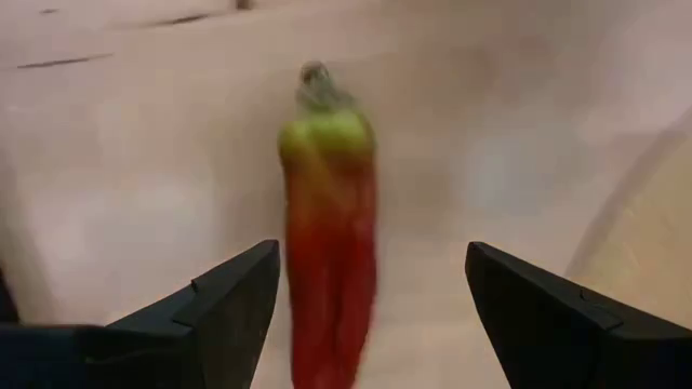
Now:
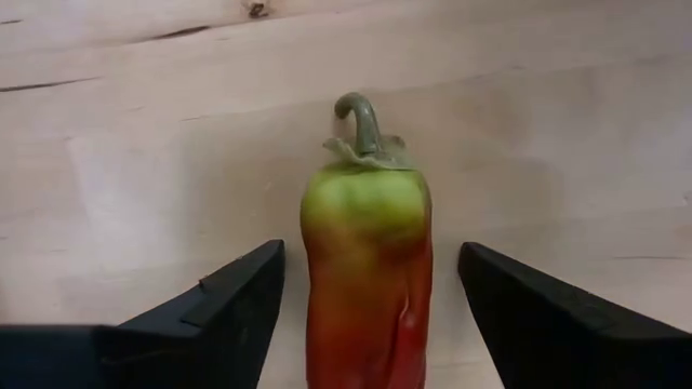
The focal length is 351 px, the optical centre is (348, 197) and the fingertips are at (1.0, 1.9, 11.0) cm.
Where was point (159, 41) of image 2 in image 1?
[166, 26]
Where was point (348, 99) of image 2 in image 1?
[312, 67]
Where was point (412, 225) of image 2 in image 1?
[359, 147]
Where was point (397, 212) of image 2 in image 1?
[348, 137]
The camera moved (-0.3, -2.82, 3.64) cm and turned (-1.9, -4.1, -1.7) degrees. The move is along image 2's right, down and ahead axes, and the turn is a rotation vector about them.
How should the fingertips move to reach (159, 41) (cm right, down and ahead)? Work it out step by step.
Match in image 1: (166, 26)
Lens distortion: small
Without the rotation = (166, 26) rotated by (1.9, 4.1, 1.7) degrees = (199, 12)
Disparity in x = 199 - 159 = 40 px
Pixels from centre = 199 - 348 = -149 px
Depth = (focal length * move right - pixels from centre * move ahead) / disparity = (351 * (-0.3) - (-149) * 3.64) / 40 = (-105.3 - (-542.36)) / 40 = 437.06 / 40 = 10.9 cm
Right of the camera = (x - centre x) * depth / focal length = (159 - 348) * 10.9 / 351 = -5.9 cm
Down from the camera = (y - centre y) * depth / focal length = (41 - 197) * 10.9 / 351 = -4.8 cm
From the fingertips = (right, down, depth) - fingertips = (-5.9, -4.8, 10.9) - (1.0, 1.9, 11.0) = (-6.9, -6.7, -0.1) cm
Between the fingers? no
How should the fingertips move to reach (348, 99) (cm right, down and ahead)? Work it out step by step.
Match in image 1: (312, 67)
Lens distortion: small
Without the rotation = (312, 67) rotated by (1.9, 4.1, 1.7) degrees = (341, 54)
Disparity in y = 54 - 99 = -45 px
Pixels from centre = 54 - 197 = -143 px
Depth = (focal length * move down - pixels from centre * move ahead) / disparity = (351 * (-2.82) - (-143) * 3.64) / (-45) = (-989.82 - (-520.52)) / (-45) = -469.3 / (-45) = 10.4 cm
Right of the camera = (x - centre x) * depth / focal length = (348 - 348) * 10.4 / 351 = 0.0 cm
Down from the camera = (y - centre y) * depth / focal length = (99 - 197) * 10.4 / 351 = -2.9 cm
From the fingertips = (right, down, depth) - fingertips = (0.0, -2.9, 10.4) - (1.0, 1.9, 11.0) = (-1.0, -4.8, -0.6) cm
Between the fingers? no
